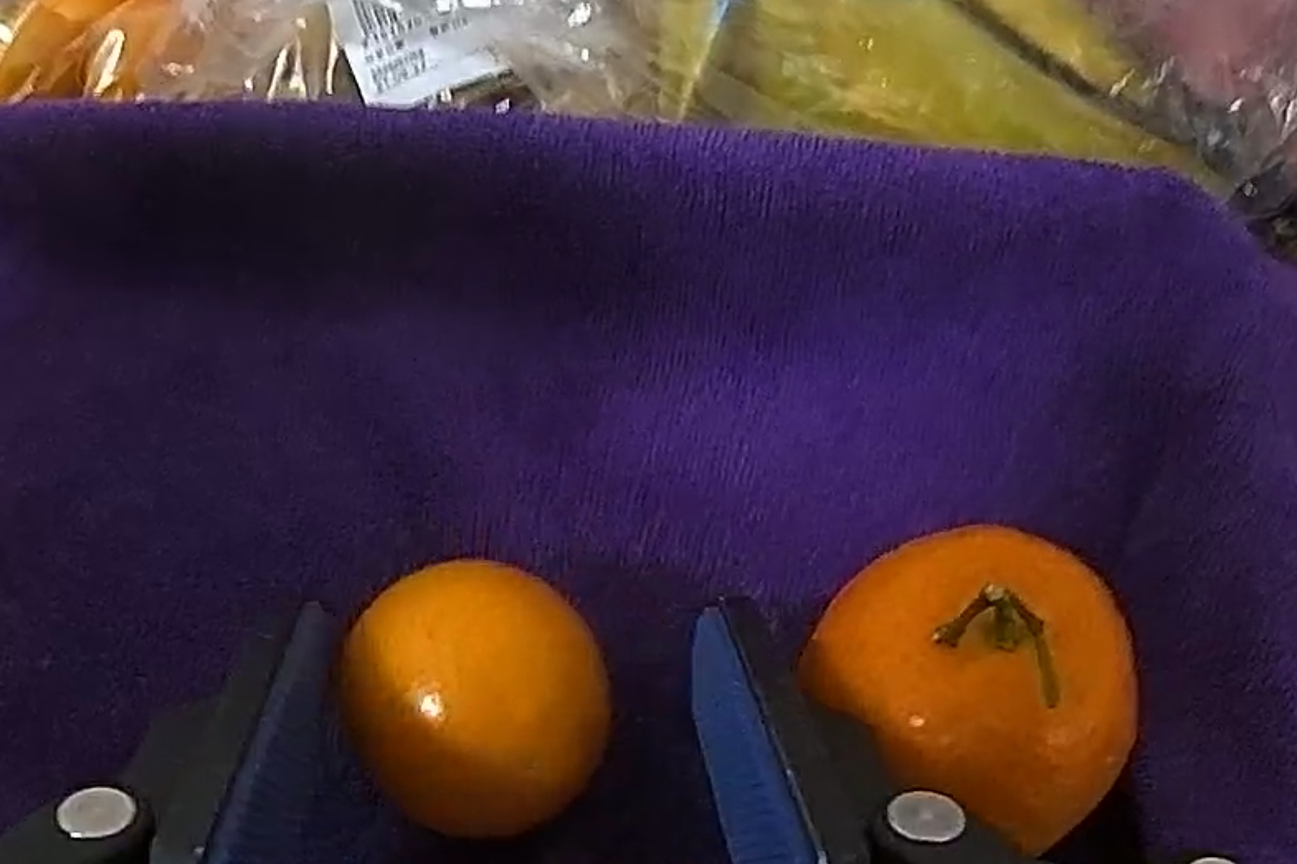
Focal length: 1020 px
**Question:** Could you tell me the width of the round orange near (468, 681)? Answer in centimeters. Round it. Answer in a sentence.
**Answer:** Side to side, the width of the round orange near (468, 681) is about 3 centimeters.

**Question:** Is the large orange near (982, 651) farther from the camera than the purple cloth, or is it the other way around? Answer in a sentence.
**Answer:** Of the large orange near (982, 651) and the purple cloth, the more remote from the camera is the purple cloth.

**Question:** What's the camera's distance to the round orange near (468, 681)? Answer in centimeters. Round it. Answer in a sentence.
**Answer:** Along the camera's viewing axis, the round orange near (468, 681) is 11 centimeters out.

